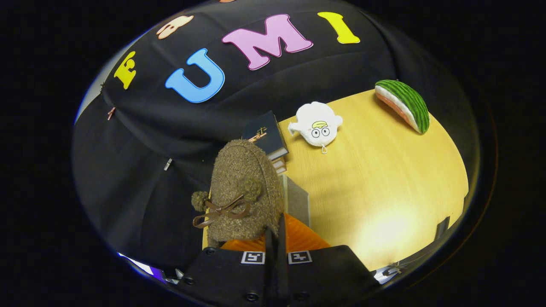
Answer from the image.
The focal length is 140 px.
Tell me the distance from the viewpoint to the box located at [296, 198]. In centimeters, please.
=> 29.6 centimeters.
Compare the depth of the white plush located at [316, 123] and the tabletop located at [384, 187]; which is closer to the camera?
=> The tabletop.
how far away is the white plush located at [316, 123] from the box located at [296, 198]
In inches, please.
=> 11.2 inches.
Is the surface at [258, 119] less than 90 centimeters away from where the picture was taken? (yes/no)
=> Yes.
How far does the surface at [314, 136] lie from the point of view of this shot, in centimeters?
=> 44.7 centimeters.
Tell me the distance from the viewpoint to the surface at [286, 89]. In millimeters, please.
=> 644 millimeters.
